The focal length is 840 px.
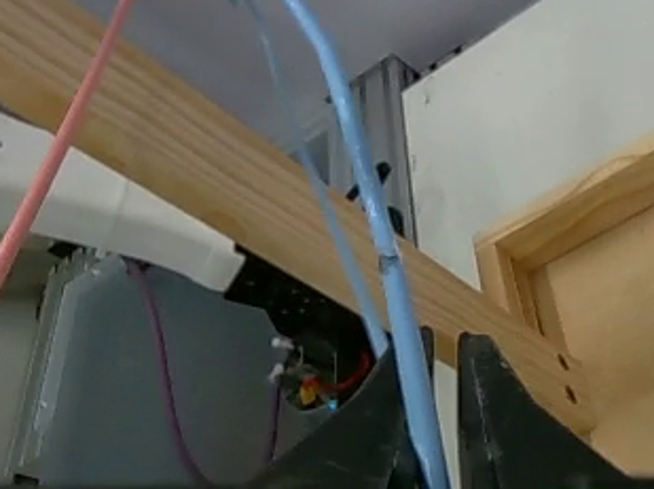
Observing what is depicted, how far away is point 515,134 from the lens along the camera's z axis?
25.33 inches

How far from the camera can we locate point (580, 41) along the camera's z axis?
639mm

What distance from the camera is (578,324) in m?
0.515

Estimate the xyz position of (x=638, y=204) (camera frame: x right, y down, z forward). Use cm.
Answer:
(19.7, -2.5, 50.7)

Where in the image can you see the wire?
(350,115)

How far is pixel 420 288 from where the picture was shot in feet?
1.307

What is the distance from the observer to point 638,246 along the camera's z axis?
506mm

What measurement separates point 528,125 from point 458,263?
0.403 ft

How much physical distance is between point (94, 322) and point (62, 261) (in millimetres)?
180

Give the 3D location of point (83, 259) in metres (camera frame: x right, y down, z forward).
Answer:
(-0.304, 0.018, 1.114)

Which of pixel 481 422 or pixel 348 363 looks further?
pixel 348 363

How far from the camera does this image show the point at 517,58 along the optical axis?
2.244 feet

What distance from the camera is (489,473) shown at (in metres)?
0.081

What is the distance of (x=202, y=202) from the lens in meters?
0.318

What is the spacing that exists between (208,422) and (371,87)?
349mm

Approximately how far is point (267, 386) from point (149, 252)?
0.682 ft

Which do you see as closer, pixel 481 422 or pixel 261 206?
pixel 481 422

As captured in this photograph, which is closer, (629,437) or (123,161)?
(123,161)
